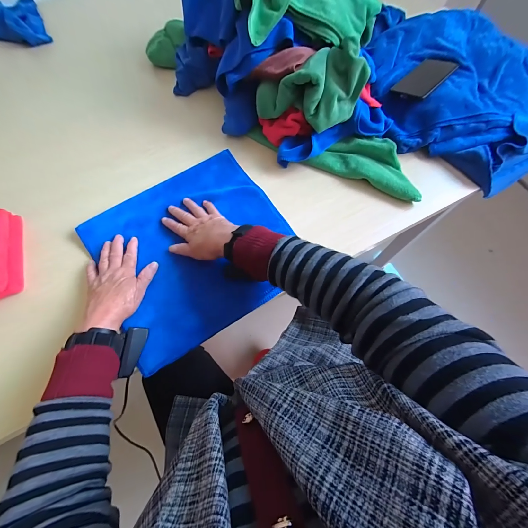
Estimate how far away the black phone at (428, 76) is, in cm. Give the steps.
Edge pixels: (390, 90), (458, 65)
Physical span across the line of sight: about 15.8 cm
Span in the image = sqrt((458 - 390)^2 + (90 - 65)^2) = 72 px
Focal length: about 250 px
Depth = focal length * physical span / span in the image = 250 * 15.8 / 72 = 54.9 cm
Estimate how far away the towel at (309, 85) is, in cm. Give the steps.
Edge pixels: (258, 117), (369, 66)
Physical span across the line of sight: about 22.2 cm
Span in the image = sqrt((369 - 258)^2 + (117 - 66)^2) = 122 px
Depth = focal length * physical span / span in the image = 250 * 22.2 / 122 = 45.5 cm
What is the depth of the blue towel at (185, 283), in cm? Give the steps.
Edge pixels: (132, 315), (294, 234)
Physical span across the line of sight: about 33.3 cm
Span in the image = sqrt((294 - 132)^2 + (315 - 234)^2) = 181 px
Depth = focal length * physical span / span in the image = 250 * 33.3 / 181 = 46.0 cm
